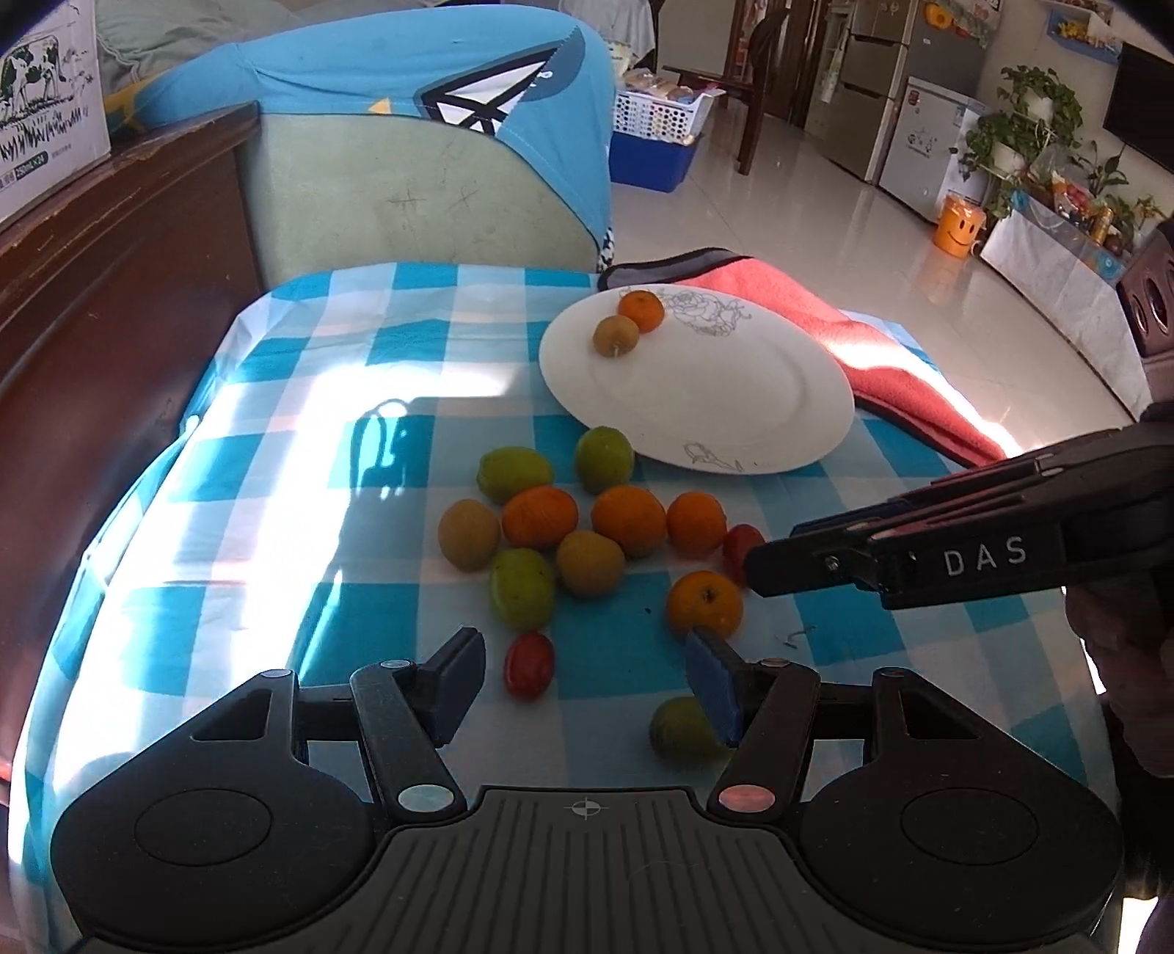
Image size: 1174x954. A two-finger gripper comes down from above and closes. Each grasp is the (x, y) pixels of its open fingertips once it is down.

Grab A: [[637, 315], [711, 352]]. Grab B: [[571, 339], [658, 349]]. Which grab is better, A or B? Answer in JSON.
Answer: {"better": "B", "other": "misses"}

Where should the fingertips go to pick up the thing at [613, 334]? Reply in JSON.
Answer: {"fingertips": [[577, 325], [653, 363]]}

